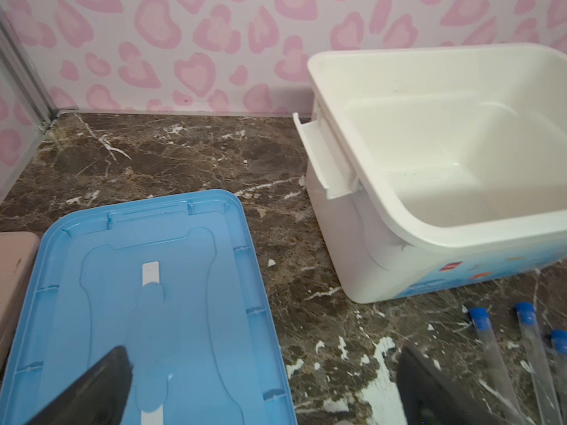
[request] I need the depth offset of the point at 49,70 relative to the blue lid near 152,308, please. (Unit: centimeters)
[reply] 15 centimeters
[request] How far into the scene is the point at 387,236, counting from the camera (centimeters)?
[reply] 21 centimeters
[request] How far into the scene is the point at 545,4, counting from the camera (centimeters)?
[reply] 47 centimeters
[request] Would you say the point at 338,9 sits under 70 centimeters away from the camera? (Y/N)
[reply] Y
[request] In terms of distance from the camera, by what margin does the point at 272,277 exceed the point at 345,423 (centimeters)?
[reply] 9 centimeters
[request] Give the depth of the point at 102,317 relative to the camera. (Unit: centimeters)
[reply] 28 centimeters
